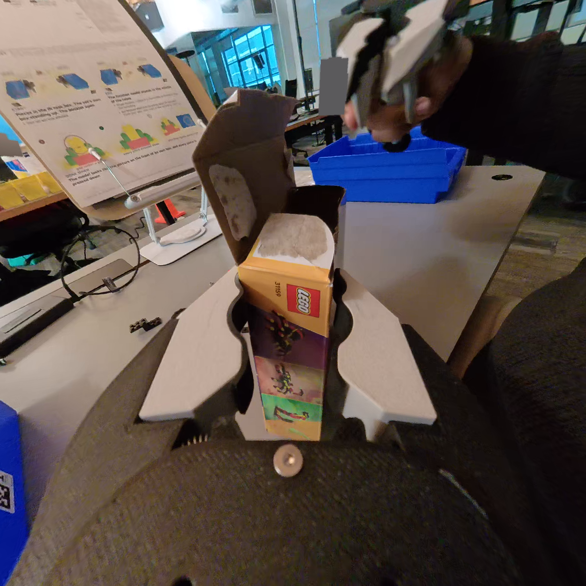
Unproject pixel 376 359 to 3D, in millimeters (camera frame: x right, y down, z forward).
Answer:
(26, 21, 77)

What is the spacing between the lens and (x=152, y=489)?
4.6 cm

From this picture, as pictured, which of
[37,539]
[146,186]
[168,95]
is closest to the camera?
[37,539]

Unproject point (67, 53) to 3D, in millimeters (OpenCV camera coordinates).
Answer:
(-370, -393, 403)

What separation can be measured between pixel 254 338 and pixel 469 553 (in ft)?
0.35

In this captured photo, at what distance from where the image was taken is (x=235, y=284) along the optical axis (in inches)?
4.47

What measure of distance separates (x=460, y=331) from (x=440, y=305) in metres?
0.04

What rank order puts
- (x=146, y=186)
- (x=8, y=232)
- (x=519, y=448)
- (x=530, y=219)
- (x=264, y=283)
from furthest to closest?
(x=530, y=219) → (x=8, y=232) → (x=146, y=186) → (x=519, y=448) → (x=264, y=283)

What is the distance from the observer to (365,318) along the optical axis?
3.72 inches

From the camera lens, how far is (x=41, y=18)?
396mm

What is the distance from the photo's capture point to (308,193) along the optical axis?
16.1cm

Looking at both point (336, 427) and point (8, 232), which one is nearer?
point (336, 427)

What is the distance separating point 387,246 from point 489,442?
38.4 centimetres

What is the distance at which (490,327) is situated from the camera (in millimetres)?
272

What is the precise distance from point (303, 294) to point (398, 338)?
0.04 metres

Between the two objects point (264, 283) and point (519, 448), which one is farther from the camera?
point (519, 448)

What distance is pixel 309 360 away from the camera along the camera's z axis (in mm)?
127

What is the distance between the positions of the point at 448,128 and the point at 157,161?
470 mm

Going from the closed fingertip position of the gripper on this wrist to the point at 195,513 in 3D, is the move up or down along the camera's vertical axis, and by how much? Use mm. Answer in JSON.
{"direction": "down", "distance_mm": 53}

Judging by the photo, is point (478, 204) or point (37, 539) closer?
point (37, 539)

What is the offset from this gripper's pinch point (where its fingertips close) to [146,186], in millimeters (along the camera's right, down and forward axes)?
(-267, -180, 295)

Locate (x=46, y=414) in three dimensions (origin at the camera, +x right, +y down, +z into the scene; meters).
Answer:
(-0.286, 0.142, 0.286)

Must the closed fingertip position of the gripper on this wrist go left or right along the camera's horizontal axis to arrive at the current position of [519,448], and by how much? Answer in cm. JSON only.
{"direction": "right", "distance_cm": 15.2}

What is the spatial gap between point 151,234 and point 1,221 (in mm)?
1397

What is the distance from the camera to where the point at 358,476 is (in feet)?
0.16

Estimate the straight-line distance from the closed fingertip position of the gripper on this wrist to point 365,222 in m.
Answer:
0.38

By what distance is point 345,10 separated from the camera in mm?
4454
